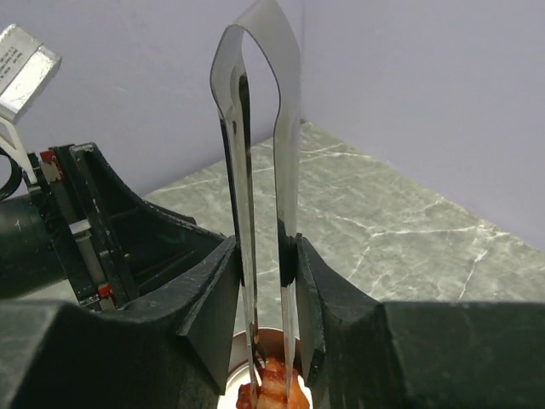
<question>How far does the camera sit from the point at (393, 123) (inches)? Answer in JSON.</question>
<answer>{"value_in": 23.2}</answer>
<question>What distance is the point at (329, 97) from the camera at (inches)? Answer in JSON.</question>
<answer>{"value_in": 27.1}</answer>
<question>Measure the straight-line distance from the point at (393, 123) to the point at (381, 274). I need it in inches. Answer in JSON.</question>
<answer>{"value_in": 11.1}</answer>
